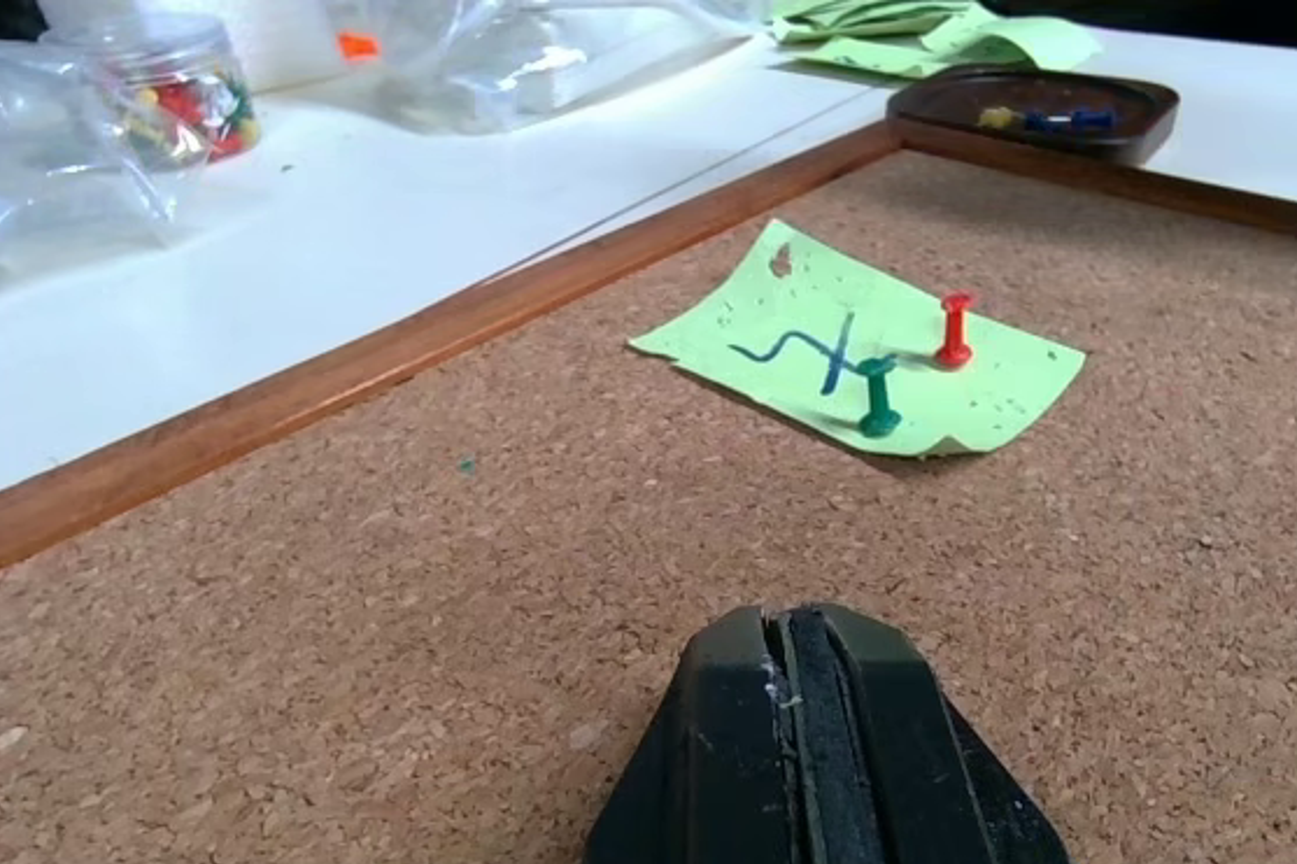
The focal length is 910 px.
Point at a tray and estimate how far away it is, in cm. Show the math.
Location: (1037, 105)
Edge pixels: (924, 79), (1173, 132)
Apparent size = √((1173 − 924)² + (132 − 79)²) = 255 px
True size ≈ 9.6 cm
Distance = focal length × true size ÷ apparent size = 910 × 9.6 ÷ 255 = 34.3 cm
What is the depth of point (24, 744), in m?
0.114
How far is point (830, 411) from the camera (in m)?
0.171
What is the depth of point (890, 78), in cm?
41.1
